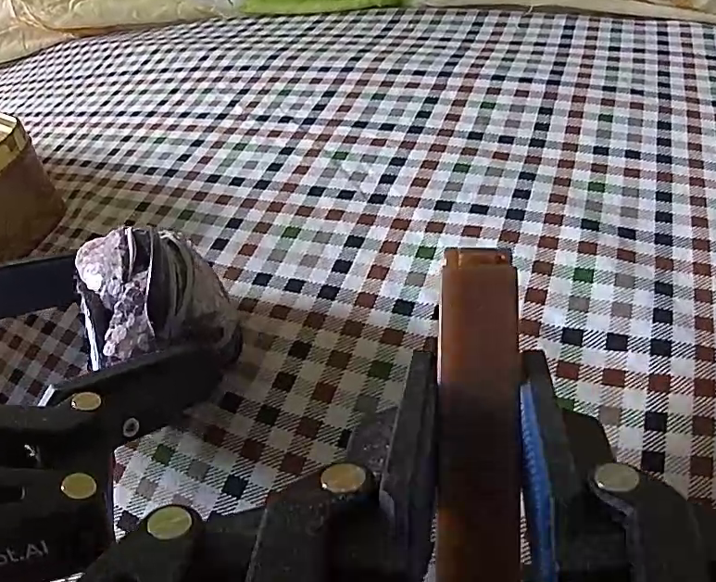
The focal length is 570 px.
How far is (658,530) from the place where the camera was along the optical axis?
0.211 feet

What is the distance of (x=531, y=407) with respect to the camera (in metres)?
0.098

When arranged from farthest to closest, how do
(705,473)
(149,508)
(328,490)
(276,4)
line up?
(276,4)
(149,508)
(705,473)
(328,490)

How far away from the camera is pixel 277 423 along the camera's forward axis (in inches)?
6.47

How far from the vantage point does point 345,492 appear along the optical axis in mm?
81

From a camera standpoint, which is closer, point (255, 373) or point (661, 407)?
point (661, 407)

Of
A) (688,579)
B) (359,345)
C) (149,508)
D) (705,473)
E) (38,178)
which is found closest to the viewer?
(688,579)

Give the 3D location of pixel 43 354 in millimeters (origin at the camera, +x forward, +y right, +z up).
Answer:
(200, -125, -28)

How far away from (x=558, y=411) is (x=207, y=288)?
108 mm

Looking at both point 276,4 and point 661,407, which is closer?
point 661,407

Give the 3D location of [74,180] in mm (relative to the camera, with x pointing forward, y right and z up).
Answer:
(280, -157, 54)

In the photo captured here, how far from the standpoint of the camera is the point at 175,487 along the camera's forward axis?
15.5 centimetres

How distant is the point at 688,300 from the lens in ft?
0.521

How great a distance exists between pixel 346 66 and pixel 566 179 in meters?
0.150

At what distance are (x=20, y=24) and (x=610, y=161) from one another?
517 mm

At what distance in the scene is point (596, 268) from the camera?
0.572ft

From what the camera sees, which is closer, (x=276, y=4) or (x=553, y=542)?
(x=553, y=542)

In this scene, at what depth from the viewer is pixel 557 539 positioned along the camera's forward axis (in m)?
0.070

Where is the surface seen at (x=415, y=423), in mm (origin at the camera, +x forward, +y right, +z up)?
(96, 9, -23)

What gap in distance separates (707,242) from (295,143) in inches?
7.21

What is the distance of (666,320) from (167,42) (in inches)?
14.89

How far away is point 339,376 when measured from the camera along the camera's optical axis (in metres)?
0.171

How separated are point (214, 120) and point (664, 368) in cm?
24.7
